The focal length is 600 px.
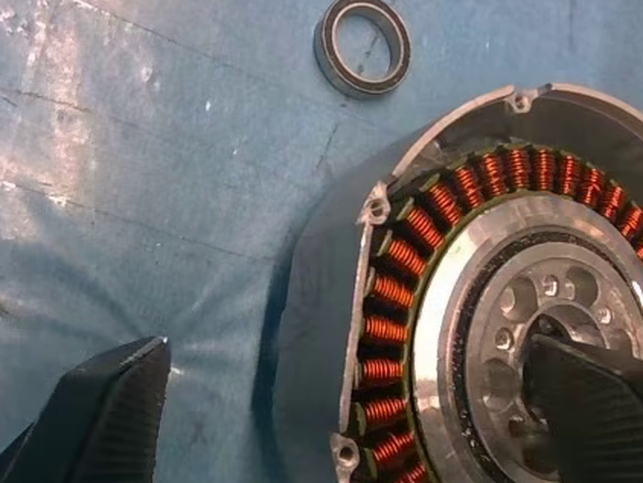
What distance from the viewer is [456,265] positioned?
0.349 feet

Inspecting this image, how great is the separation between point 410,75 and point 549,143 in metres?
0.034

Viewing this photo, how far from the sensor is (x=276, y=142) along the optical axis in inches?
4.82

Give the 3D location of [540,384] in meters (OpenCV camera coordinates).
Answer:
(0.036, 0.024, 0.101)

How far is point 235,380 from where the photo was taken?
113 millimetres

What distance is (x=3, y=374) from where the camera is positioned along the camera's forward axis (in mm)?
95

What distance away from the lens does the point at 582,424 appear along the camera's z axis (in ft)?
0.288

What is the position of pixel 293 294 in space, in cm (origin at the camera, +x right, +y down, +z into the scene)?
(-0.5, 1.0, 10.5)

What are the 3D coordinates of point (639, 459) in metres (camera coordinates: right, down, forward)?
(0.039, 0.027, 0.075)

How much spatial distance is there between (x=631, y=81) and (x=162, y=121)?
5.21 inches

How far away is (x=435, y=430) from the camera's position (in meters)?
0.101

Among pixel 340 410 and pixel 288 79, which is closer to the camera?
pixel 340 410

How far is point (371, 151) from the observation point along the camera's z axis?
13.3 cm

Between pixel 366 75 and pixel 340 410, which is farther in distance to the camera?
pixel 366 75

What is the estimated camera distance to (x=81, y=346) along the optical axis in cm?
10.1

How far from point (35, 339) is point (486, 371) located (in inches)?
3.06

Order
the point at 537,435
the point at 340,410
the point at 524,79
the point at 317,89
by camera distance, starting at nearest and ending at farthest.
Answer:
1. the point at 340,410
2. the point at 537,435
3. the point at 317,89
4. the point at 524,79

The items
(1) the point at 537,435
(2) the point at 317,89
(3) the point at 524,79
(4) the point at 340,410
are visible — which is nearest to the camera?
(4) the point at 340,410

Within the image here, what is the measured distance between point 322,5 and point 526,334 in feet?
0.258

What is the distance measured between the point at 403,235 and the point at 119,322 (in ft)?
0.171

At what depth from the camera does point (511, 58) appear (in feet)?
0.507

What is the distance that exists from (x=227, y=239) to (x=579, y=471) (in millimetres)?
71

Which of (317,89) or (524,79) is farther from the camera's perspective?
(524,79)
